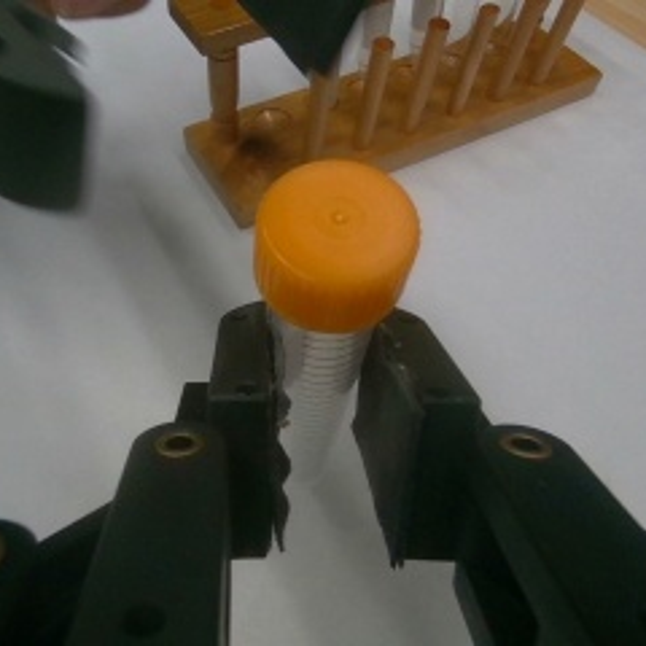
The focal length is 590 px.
How wide does the orange cap measure (meters)?
0.017
Along the viewing direction, how far away is the orange cap (meters)?
0.061
